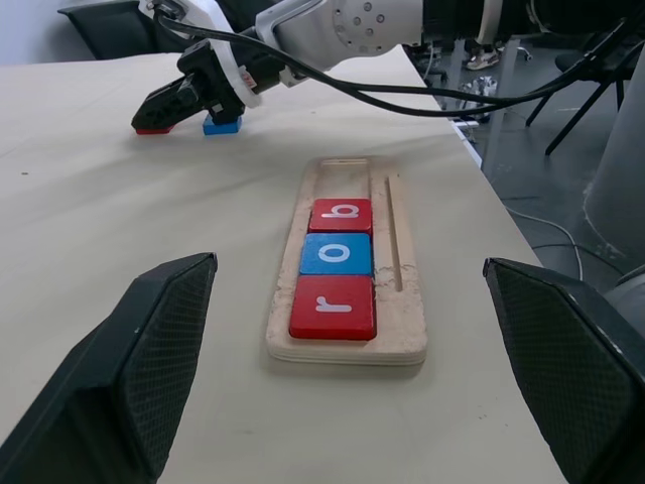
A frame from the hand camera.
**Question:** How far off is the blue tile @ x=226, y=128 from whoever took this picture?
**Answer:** The blue tile @ x=226, y=128 sits about 31.4 centimeters away.

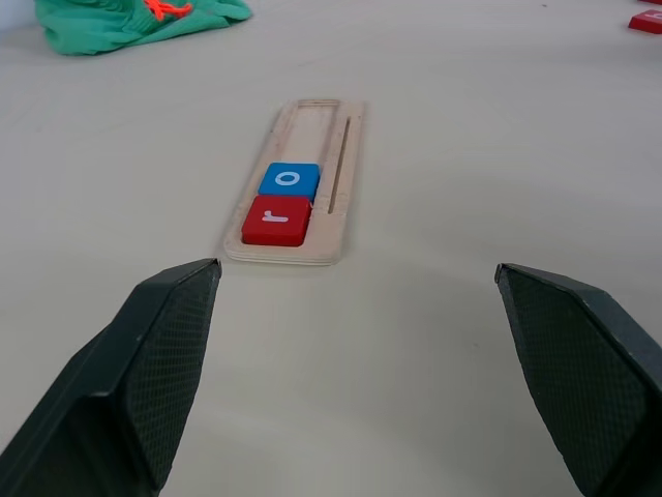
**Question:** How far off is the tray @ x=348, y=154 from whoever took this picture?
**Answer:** The tray @ x=348, y=154 sits about 27.9 centimeters away.

